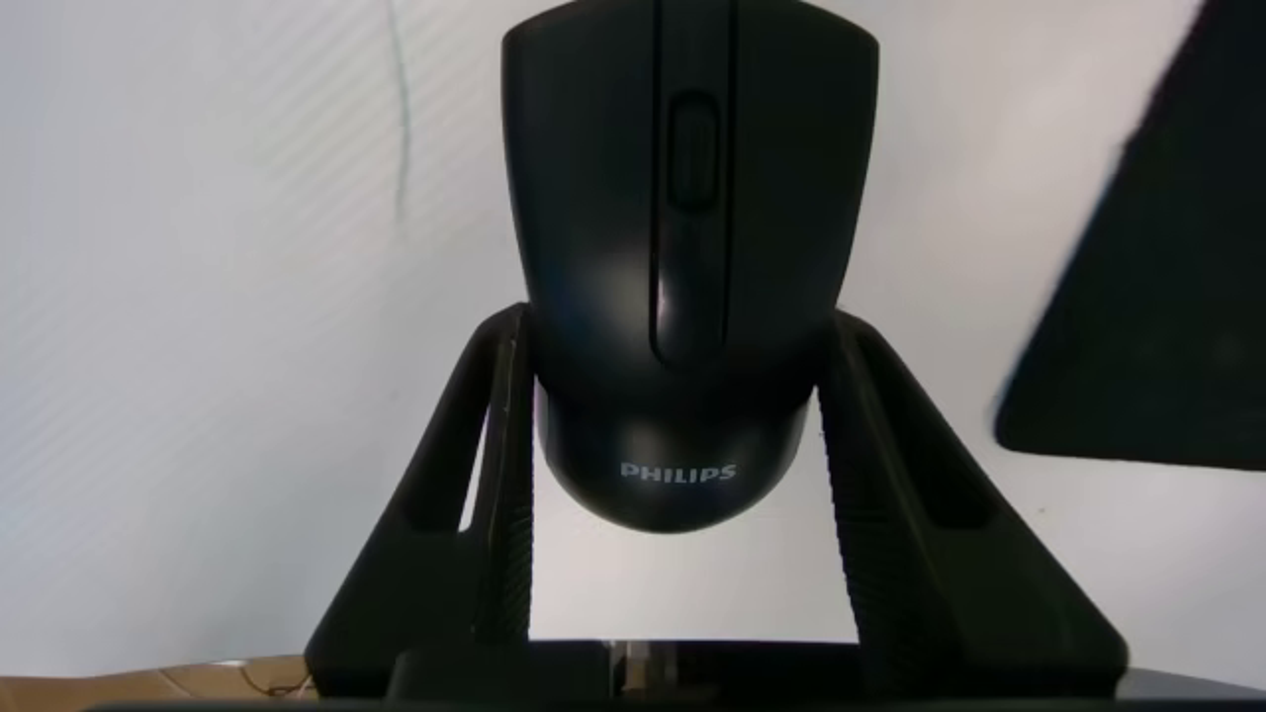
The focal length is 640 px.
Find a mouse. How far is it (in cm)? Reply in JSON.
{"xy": [687, 105], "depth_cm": 8.8}
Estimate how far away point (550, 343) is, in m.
0.11
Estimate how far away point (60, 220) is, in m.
0.18
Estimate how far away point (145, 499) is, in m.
0.23
